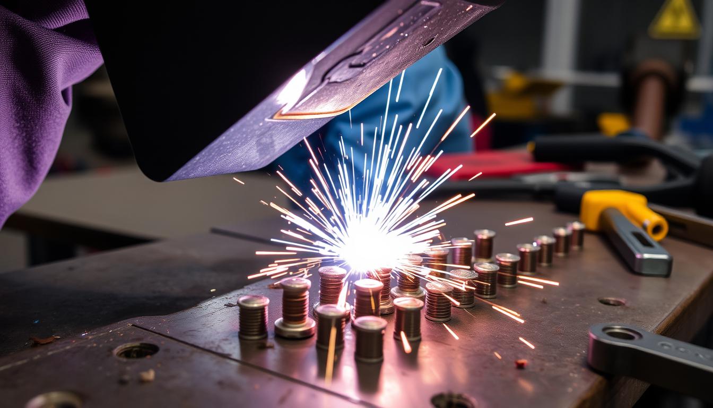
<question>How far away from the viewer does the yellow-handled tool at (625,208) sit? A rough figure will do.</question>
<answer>approx. 99cm</answer>
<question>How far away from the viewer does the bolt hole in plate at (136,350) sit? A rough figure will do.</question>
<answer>approx. 66cm</answer>
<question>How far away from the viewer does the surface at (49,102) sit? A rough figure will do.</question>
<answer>approx. 82cm</answer>
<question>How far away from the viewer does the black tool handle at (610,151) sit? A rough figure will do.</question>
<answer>approx. 126cm</answer>
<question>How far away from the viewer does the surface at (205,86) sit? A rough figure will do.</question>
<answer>approx. 65cm</answer>
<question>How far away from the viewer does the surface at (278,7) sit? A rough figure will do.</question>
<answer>approx. 63cm</answer>
